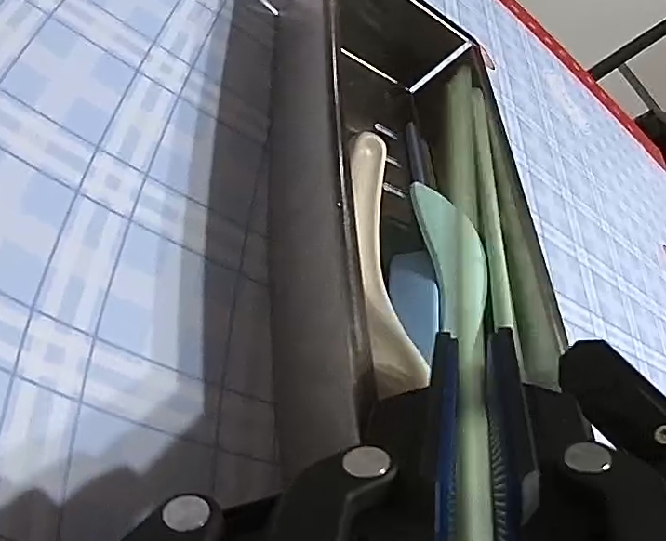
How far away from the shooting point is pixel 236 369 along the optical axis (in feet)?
0.488

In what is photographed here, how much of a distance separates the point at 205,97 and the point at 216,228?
0.161 feet

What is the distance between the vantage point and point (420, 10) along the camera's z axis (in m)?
0.233

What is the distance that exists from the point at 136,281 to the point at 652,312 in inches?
14.22

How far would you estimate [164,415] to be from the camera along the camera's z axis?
130mm

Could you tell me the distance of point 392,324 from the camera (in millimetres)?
143

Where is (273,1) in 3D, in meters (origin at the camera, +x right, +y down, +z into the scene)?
(-0.031, -0.115, 0.231)

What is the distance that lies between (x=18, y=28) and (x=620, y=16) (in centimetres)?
146.4

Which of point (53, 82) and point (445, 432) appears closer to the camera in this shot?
point (445, 432)

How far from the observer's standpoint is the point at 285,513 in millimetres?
68

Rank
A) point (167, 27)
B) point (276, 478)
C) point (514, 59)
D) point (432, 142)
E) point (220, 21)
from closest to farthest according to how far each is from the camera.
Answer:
1. point (276, 478)
2. point (167, 27)
3. point (220, 21)
4. point (432, 142)
5. point (514, 59)

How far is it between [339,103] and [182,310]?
7.0 centimetres

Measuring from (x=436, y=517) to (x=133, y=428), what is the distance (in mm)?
81

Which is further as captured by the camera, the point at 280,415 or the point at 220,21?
the point at 220,21

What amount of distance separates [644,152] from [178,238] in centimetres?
59.9

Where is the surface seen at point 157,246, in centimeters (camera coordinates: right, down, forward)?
(-4.7, -0.5, 14.9)

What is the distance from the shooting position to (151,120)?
0.164 metres

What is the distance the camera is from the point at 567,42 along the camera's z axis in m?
1.307

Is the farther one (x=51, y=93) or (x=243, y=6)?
(x=243, y=6)

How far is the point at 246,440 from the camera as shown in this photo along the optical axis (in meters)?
0.141

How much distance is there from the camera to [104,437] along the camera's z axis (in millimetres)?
118

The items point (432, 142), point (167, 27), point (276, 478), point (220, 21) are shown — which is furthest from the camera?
point (432, 142)

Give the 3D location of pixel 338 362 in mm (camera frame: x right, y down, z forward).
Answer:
(1, 20, 128)
